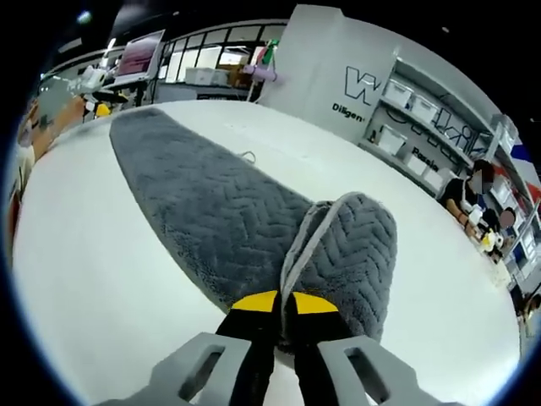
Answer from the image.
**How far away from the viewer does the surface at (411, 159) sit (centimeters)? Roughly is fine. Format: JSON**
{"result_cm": 157}

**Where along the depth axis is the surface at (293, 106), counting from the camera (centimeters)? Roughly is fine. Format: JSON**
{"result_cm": 237}

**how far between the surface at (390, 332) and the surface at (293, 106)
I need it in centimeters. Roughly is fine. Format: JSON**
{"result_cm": 282}

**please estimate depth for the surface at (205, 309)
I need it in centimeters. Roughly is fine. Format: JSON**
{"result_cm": 10}

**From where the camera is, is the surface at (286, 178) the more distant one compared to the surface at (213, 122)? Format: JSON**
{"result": false}

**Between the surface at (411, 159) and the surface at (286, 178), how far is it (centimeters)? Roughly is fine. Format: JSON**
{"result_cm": 203}

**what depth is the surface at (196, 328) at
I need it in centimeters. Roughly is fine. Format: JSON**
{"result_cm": 9}

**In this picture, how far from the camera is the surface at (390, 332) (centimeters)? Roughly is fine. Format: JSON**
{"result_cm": 12}

